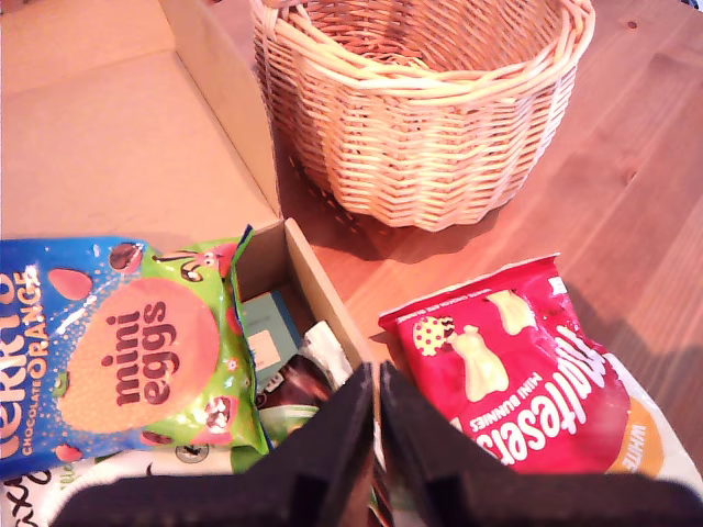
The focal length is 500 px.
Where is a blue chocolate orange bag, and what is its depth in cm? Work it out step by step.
Pixel: (33, 318)
Endpoints: (118, 237), (134, 449)
Size in the image = √((134 − 118)² + (449 − 237)²) = 213 px
Actual size ≈ 9.1 cm
Distance = focal length × actual size / size in the image = 500 × 9.1 / 213 = 21.4 cm
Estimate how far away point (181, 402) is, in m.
0.21
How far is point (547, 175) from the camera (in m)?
0.37
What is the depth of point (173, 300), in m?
0.21
